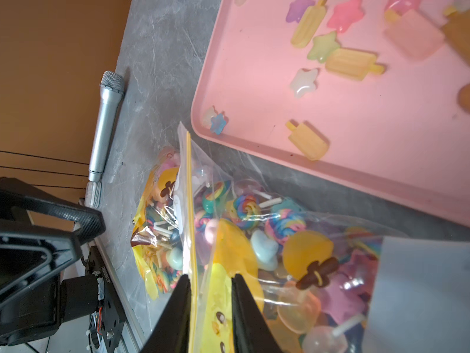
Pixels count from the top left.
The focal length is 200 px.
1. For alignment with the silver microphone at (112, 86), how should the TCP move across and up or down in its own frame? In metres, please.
Left 0.209 metres, up 0.053 metres.
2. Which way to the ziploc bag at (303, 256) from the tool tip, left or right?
Right.
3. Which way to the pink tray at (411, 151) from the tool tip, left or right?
Right.
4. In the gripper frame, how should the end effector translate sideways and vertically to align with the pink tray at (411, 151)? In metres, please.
Right 0.109 metres, up 0.049 metres.
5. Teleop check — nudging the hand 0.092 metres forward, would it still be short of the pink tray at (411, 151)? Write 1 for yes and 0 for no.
0
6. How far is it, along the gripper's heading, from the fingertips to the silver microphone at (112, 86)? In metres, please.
0.379 metres.
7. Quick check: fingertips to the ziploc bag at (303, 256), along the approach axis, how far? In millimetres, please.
16 millimetres.
